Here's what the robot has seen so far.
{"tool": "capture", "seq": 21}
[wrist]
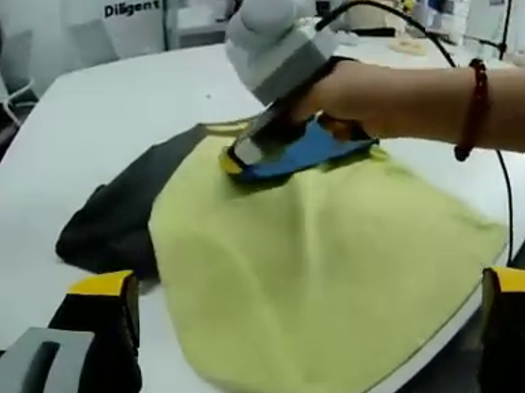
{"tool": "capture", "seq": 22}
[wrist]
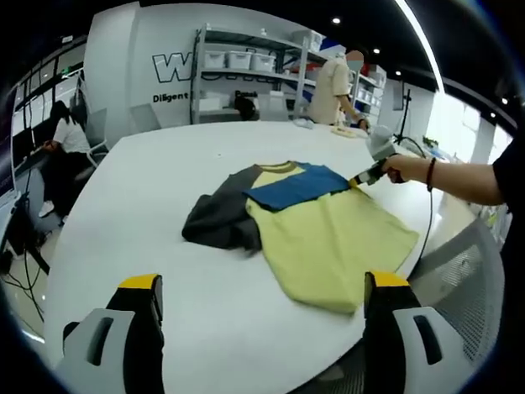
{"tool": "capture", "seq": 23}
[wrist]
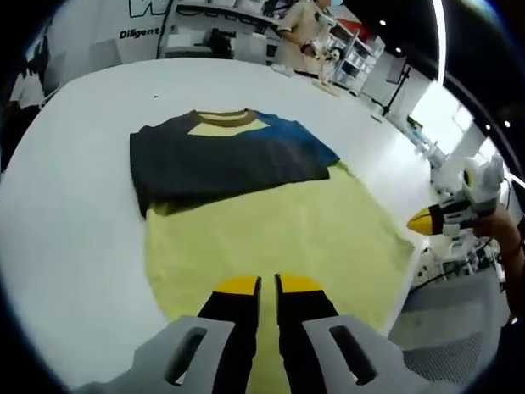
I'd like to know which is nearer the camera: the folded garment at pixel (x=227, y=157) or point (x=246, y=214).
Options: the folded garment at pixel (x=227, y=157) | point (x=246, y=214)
point (x=246, y=214)
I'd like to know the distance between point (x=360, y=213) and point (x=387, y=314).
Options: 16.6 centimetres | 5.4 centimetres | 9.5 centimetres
16.6 centimetres
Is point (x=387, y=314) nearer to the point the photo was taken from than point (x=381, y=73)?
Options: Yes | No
Yes
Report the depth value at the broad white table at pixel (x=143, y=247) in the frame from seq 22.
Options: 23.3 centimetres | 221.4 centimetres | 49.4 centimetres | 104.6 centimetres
23.3 centimetres
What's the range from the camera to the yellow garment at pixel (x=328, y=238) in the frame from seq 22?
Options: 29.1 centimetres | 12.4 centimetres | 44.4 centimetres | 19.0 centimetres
29.1 centimetres
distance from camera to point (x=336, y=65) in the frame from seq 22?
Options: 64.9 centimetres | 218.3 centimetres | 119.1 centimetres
119.1 centimetres
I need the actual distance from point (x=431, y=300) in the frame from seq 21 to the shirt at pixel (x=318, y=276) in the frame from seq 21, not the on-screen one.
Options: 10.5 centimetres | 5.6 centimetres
10.5 centimetres
